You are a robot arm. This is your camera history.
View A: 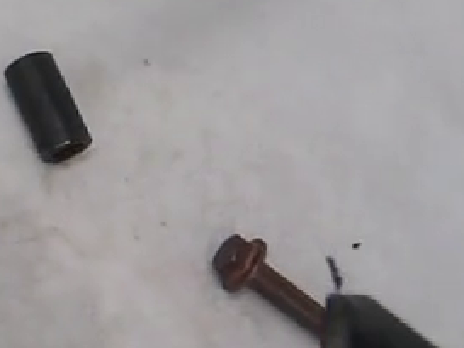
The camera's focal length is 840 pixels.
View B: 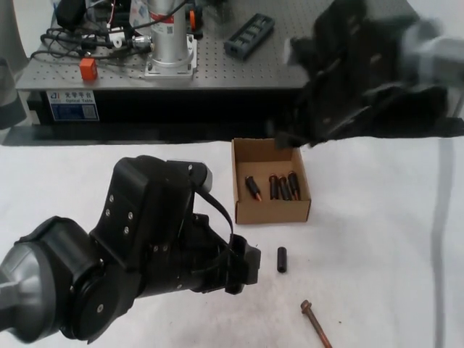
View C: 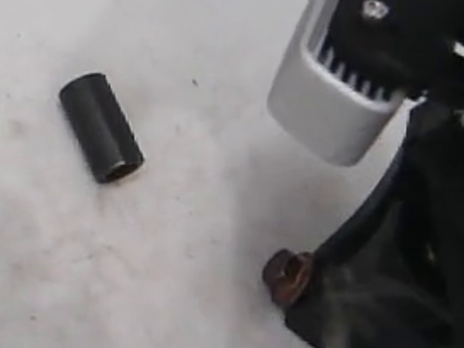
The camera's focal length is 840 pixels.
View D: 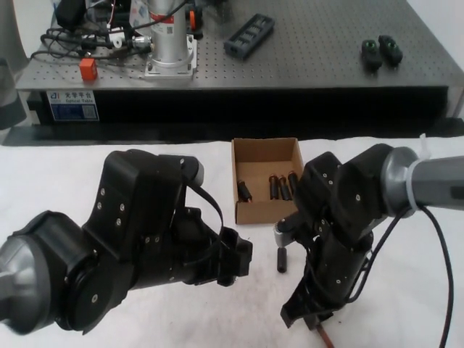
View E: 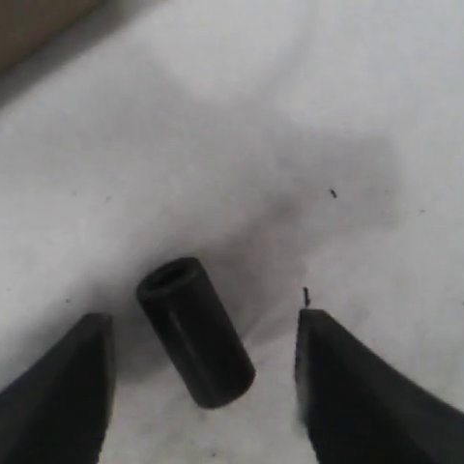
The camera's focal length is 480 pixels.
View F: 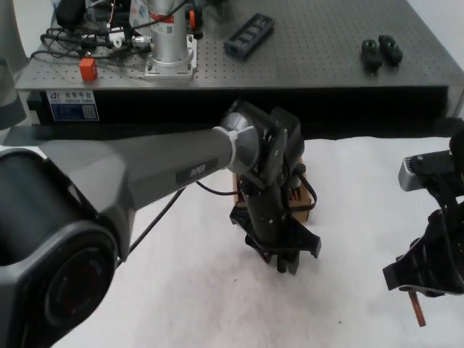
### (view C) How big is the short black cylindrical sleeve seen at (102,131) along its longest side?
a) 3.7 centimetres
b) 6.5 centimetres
a)

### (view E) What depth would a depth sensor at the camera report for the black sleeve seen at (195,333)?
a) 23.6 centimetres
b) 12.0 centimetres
b)

